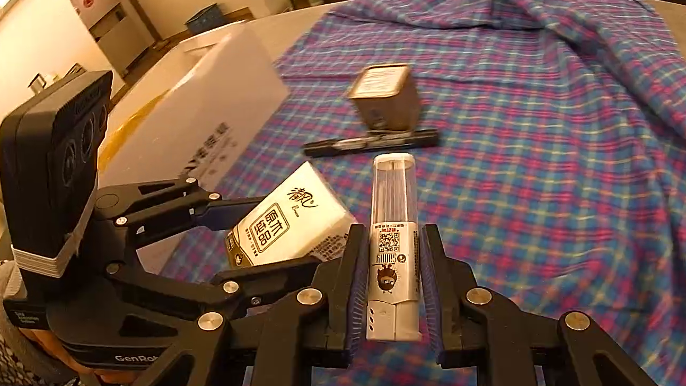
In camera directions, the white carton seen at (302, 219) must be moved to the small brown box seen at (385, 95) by 4.0 cm right, 8.0 cm up and 10.2 cm forward.
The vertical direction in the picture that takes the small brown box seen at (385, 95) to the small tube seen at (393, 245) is down.
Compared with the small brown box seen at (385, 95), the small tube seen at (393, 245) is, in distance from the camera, closer.
